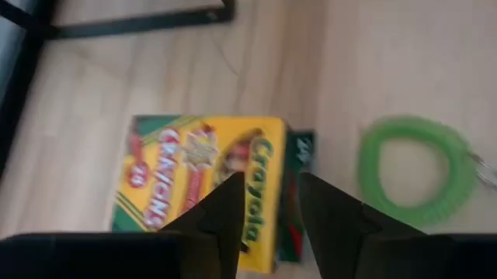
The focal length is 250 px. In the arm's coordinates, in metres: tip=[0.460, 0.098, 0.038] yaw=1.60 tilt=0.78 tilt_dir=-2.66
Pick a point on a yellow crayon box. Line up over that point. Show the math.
Yellow crayon box: pixel (206, 182)
Spot straight below the gripper: (279, 188)
Error right in the image ≈ -0.037 m
Error up in the image ≈ 0.004 m
Image right, in the arm's axes = (cos(yaw), sin(yaw)) = (cos(1.60), sin(1.60)) = (-0.029, 1.000)
Image up, in the arm's axes = (-sin(yaw), cos(yaw)) = (-1.000, -0.029)
Move = error right × image right + error up × image up = -0.037 × (-0.029, 1.000) + 0.004 × (-1.000, -0.029) = (-0.003, -0.037) m
Goal = tip + move = (0.460, 0.098) + (-0.003, -0.037) = (0.457, 0.061) m
Length of the move = √((-0.003)² + (-0.037)²) = 0.037 m
Lined up before moving (within 0.02 m)? 0.037 ≥ 0.02, so no
